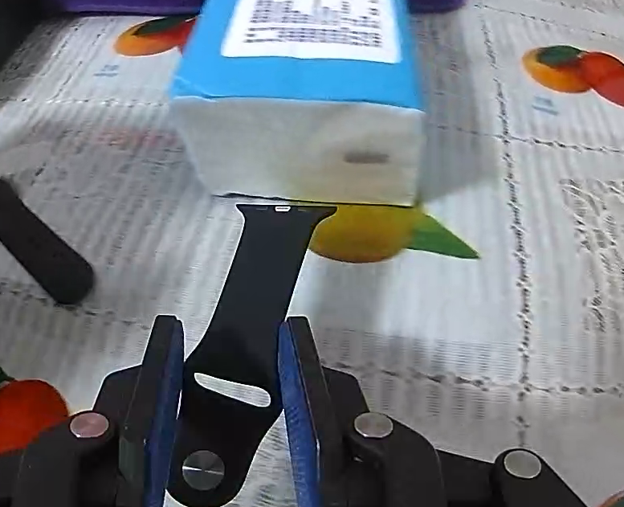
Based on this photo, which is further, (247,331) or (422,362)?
(422,362)

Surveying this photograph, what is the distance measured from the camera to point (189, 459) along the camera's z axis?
104 mm

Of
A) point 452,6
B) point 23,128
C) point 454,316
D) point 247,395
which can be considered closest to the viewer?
point 247,395

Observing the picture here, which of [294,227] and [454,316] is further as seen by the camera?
[454,316]

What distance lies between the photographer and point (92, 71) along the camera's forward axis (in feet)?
0.853

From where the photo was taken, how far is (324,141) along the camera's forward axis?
16.9 cm

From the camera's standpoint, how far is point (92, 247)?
0.624ft

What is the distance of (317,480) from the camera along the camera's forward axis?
70mm

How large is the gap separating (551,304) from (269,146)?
12.0 cm

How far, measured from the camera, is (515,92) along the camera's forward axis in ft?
0.773

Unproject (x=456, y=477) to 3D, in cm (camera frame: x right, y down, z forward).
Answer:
(2.5, 3.7, 7.4)

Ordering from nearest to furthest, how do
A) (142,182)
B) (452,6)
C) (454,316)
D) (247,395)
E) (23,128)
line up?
(247,395) → (454,316) → (142,182) → (23,128) → (452,6)

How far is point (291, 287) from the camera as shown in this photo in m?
0.135

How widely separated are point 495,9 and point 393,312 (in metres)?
0.228

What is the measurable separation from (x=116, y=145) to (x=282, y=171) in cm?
9.5

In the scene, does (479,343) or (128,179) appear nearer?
(479,343)

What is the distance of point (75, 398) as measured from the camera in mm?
156

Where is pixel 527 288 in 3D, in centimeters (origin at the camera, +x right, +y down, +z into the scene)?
(8.2, 1.4, 17.4)

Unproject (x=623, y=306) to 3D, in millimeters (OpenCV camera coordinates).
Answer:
(124, 23, 167)

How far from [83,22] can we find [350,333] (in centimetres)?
28.3

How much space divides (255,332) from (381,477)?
63 mm

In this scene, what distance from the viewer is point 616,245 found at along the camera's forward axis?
182 mm

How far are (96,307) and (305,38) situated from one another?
0.128 metres
